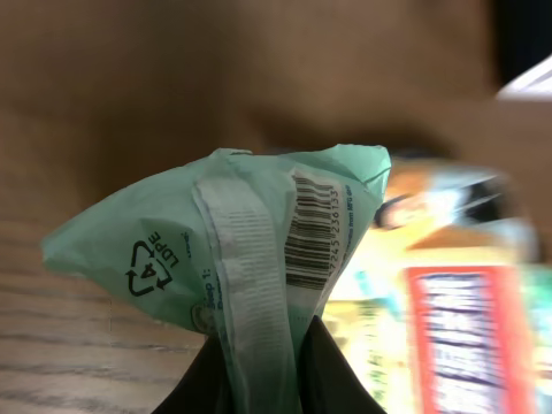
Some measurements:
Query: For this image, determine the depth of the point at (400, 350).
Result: Around 6.7 in.
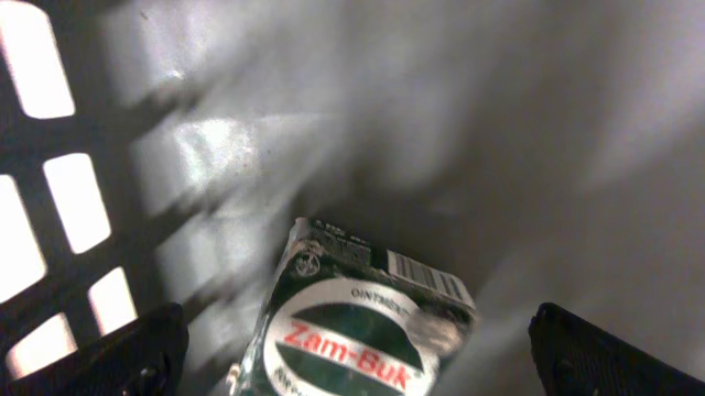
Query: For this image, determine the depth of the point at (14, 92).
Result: Around 4.3 in.
